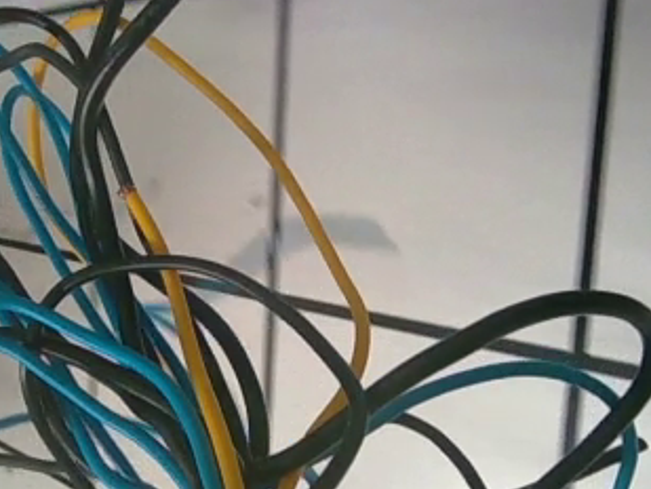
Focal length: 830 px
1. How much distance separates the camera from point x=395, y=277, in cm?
About 23.3 centimeters.
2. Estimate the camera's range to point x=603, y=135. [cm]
About 19.4 centimeters.
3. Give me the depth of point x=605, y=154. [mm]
About 194 millimeters.
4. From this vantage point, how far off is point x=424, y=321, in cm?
About 22.7 centimeters.
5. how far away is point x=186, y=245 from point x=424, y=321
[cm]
About 10.0 centimeters.
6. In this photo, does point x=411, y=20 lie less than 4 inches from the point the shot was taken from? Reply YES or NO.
NO.
